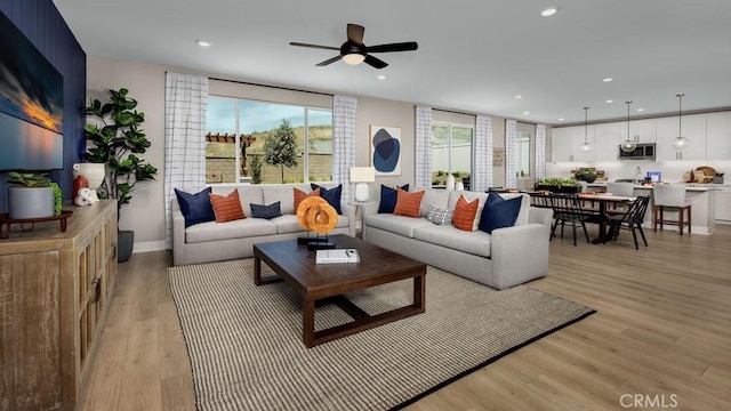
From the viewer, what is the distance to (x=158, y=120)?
4805mm

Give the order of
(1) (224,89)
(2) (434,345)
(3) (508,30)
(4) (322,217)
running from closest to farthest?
1. (2) (434,345)
2. (4) (322,217)
3. (3) (508,30)
4. (1) (224,89)

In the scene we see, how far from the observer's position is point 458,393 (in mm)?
1800

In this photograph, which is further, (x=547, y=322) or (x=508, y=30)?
(x=508, y=30)

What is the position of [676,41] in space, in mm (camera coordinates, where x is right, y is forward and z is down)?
(3358, 3811, -1768)

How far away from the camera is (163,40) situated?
3.87 metres

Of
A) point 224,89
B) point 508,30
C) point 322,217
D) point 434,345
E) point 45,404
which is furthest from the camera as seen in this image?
point 224,89

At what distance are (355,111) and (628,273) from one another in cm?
470

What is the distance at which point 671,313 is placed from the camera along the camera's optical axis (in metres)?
2.79

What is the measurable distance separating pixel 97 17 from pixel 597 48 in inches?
206

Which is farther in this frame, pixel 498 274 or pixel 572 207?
pixel 572 207

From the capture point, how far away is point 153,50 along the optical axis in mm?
4191

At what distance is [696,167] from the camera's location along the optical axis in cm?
822

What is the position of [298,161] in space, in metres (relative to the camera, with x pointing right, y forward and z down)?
(-1.15, 6.05, -0.75)

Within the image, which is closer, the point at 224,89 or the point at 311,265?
the point at 311,265

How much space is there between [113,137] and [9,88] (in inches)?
103

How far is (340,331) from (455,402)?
897mm

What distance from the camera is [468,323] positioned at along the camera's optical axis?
260 centimetres

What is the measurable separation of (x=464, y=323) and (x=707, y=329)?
1.72 metres

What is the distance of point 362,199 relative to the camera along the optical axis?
5809mm

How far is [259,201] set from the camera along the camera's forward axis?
506 cm

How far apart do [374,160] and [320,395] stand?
211 inches

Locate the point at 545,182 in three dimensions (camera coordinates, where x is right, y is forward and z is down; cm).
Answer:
(330, 648, -43)
